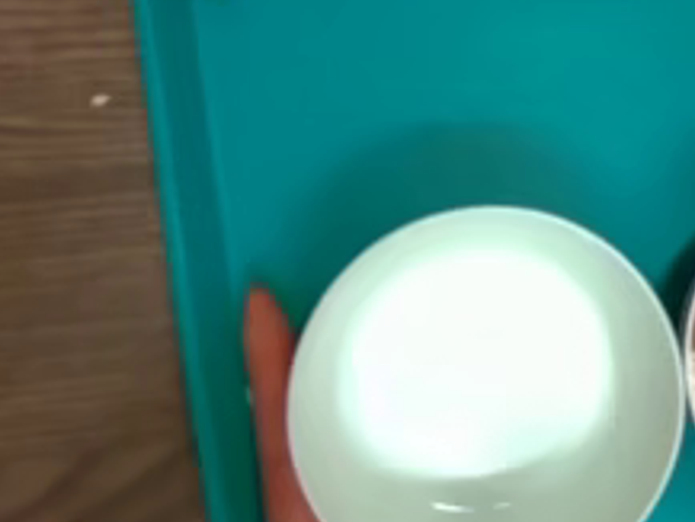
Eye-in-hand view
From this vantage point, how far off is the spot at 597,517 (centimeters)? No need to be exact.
32 cm
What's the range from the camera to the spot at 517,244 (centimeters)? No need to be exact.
33 cm
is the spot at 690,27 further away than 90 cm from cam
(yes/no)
no
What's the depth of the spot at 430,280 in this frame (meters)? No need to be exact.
0.34 m
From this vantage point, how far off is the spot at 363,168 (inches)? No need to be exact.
14 in
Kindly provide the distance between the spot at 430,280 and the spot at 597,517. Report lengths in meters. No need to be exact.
0.09 m
